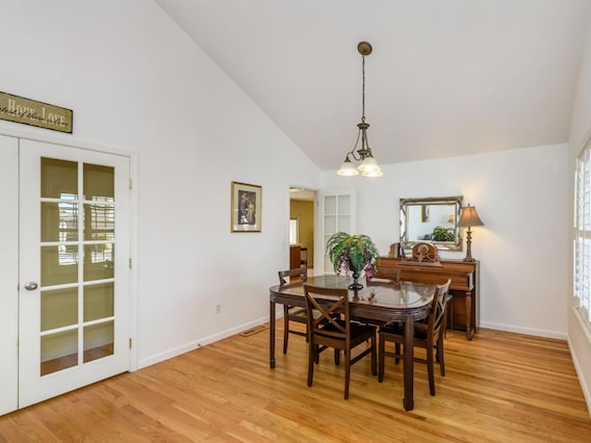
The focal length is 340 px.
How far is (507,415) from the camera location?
2463mm

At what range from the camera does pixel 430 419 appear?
2.41 meters

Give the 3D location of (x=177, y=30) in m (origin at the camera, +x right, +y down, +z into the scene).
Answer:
(-1.26, -2.04, 3.69)

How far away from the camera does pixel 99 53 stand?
9.94ft

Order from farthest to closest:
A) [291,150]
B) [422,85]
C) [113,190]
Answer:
[291,150], [422,85], [113,190]

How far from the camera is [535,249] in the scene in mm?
4215

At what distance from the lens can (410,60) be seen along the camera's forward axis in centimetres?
346

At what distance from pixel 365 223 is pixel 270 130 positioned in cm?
208

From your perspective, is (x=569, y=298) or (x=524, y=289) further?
(x=524, y=289)

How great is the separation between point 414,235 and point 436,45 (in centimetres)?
264

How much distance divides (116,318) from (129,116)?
1.87m

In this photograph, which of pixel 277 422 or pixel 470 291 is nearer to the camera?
pixel 277 422

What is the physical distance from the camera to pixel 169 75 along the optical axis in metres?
3.59

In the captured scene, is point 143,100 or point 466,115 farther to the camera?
point 466,115

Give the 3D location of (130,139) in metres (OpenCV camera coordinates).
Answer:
(-1.55, -0.77, 3.24)

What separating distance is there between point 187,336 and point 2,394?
158 centimetres

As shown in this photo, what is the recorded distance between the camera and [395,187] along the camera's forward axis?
5256 mm

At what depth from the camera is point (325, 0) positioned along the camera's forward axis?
3.09 meters

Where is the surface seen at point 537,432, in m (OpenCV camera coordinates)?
(1.60, 1.39, 2.26)

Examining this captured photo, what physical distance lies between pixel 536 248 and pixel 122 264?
4.68m

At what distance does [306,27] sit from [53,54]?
7.26 feet

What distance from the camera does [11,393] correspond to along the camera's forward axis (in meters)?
2.55

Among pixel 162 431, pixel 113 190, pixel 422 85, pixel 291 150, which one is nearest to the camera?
pixel 162 431
